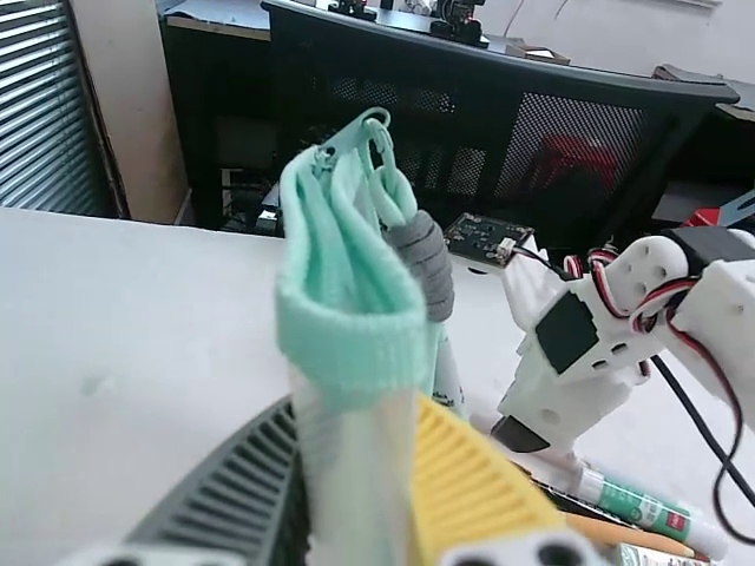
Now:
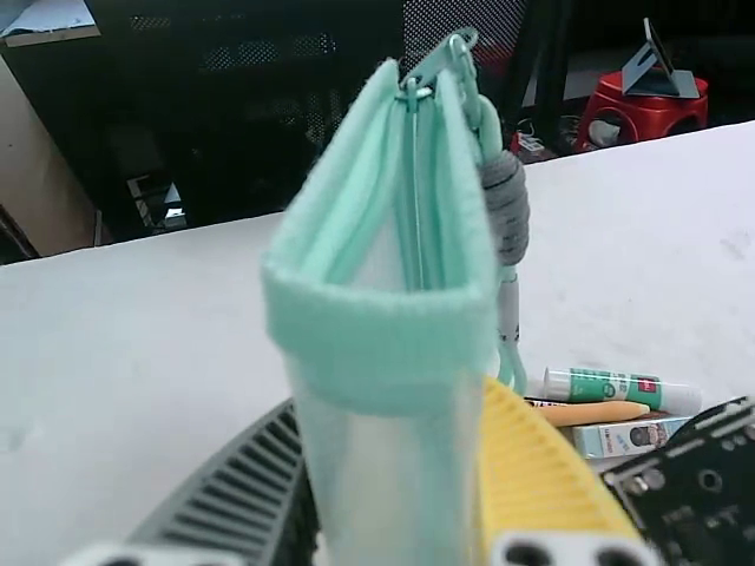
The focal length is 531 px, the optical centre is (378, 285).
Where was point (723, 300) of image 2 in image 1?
out of view
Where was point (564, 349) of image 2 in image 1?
[602, 458]
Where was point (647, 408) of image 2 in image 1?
[670, 542]
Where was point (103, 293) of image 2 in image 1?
[190, 266]
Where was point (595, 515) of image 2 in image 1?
on the gripper
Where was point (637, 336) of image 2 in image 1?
[677, 470]
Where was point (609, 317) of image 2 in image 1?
[654, 442]
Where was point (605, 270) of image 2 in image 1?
[662, 395]
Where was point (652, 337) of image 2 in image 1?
[692, 476]
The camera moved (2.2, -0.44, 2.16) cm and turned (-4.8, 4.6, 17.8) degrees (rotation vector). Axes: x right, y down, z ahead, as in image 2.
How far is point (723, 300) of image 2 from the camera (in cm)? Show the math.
In image 1: out of view, so can't triangulate
Estimated depth ≈ 42.2 cm
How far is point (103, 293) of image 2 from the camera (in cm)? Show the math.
In image 1: (190, 266)
Lens distortion: small
With the camera's turn undone = (190, 266) rotated by (4.8, -4.6, -17.8) degrees = (137, 288)
Shift in x = 137 − 103 = 34 px
Pixels from centre = 137 − 378 = -241 px
Depth = (focal length × move right − pixels from centre × move ahead) / shift = (531 × 2.2 − (-241) × 2.16) / 34 = (1168.2 − (-520.56)) / 34 = 1688.76 / 34 = 49.7 cm
